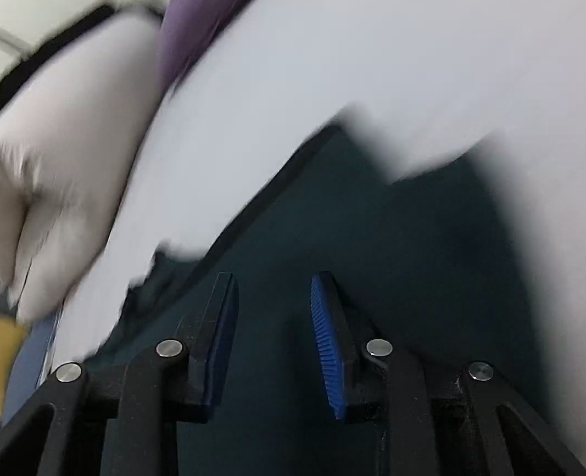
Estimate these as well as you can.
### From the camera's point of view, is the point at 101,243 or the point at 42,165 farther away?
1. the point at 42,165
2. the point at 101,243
2. the point at 101,243

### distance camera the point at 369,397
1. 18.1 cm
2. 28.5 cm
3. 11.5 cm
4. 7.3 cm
4. 7.3 cm

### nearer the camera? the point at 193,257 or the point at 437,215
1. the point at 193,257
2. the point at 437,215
2. the point at 437,215

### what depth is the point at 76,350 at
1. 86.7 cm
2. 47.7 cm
2. 47.7 cm

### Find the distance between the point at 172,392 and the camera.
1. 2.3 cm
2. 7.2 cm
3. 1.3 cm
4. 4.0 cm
2. 7.2 cm

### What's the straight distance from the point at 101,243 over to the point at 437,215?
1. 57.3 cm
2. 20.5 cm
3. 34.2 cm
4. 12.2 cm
1. 57.3 cm

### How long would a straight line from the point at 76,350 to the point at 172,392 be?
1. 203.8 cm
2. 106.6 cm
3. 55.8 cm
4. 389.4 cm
3. 55.8 cm

